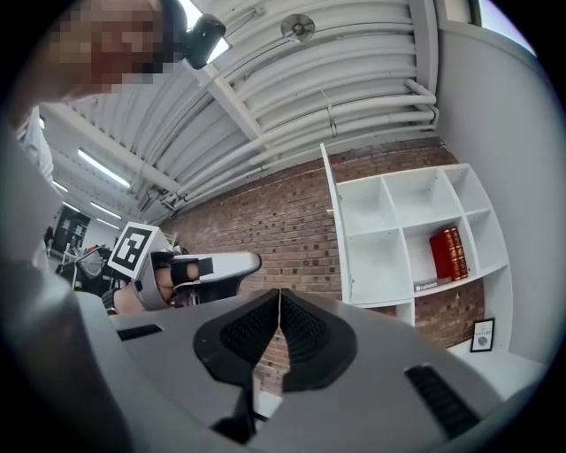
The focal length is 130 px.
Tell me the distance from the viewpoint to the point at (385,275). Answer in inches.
24.9in
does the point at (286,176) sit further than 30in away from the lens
yes
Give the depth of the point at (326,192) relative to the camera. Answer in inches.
43.5in
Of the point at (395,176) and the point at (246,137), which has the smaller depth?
the point at (395,176)
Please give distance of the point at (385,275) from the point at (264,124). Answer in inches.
69.2in
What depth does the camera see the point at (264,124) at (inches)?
50.8in
